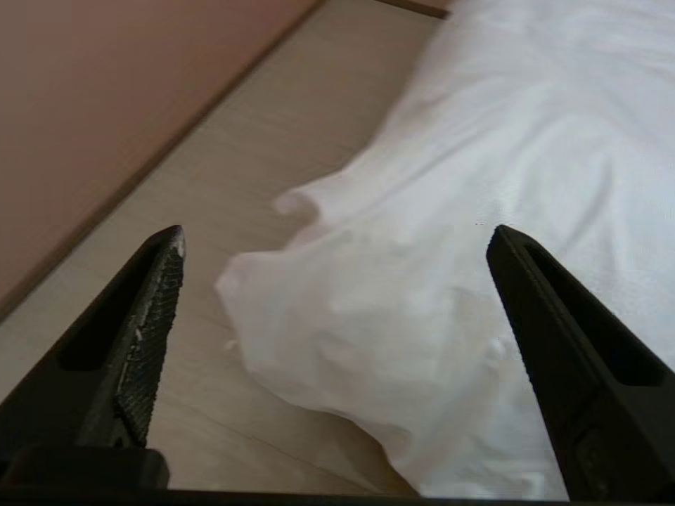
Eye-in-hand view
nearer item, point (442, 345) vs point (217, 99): Point (442, 345)
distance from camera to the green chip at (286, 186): No green chip in this image
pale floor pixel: (241, 126)
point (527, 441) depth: 54.7 centimetres
